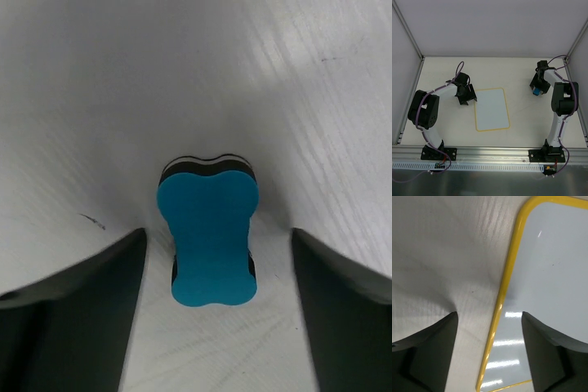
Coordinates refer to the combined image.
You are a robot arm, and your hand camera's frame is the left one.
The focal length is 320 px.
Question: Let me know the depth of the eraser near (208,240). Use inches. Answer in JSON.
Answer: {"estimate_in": 5.3}

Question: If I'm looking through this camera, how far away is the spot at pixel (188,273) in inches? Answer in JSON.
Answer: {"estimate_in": 5.6}

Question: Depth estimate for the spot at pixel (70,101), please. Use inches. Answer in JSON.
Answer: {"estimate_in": 5.0}

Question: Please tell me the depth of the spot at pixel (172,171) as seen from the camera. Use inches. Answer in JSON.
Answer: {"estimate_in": 4.9}

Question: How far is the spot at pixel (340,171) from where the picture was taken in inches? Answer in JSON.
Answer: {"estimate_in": 5.3}

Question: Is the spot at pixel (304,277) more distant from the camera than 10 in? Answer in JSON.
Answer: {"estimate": false}

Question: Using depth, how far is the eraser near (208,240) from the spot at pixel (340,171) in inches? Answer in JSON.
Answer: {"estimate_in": 2.6}

